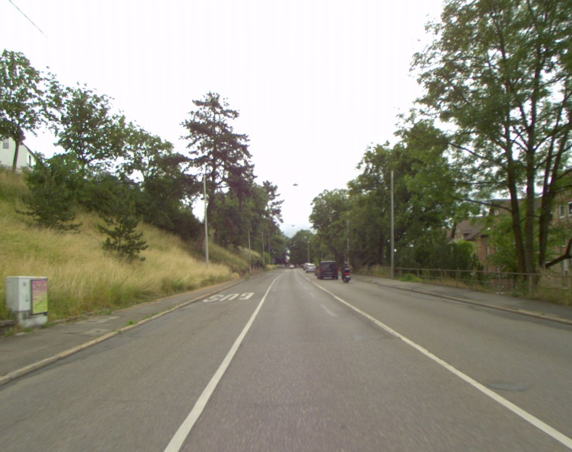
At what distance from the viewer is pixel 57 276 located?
13.9 m

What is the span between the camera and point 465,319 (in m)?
9.95

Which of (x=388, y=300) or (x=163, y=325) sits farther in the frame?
(x=388, y=300)

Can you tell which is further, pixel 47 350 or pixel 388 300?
pixel 388 300

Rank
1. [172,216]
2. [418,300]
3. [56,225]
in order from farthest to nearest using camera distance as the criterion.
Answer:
[172,216] > [56,225] > [418,300]

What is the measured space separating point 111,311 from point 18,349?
560cm

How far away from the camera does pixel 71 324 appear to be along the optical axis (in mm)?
10926

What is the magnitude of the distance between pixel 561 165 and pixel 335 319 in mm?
19811

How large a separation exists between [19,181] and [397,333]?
38.3 m

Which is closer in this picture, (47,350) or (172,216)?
(47,350)

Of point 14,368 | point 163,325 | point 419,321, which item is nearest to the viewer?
point 14,368

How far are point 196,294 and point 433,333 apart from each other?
16.3 meters

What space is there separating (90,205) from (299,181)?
67.5ft

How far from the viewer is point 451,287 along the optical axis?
773 inches

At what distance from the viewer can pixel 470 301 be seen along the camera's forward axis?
13963 millimetres

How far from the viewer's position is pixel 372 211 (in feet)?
130

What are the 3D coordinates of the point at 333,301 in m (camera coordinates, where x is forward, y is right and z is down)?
(14.87, 1.87, 2.97)

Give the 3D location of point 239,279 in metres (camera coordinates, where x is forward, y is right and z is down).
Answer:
(40.42, -4.91, 5.76)

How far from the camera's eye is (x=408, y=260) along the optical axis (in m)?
30.2

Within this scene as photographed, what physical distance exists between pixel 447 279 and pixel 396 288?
2.81 meters

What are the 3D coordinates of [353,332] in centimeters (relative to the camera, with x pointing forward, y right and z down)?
(833, 150, 236)

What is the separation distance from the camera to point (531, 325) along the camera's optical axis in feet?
29.9

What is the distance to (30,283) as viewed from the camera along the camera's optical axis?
9.59m
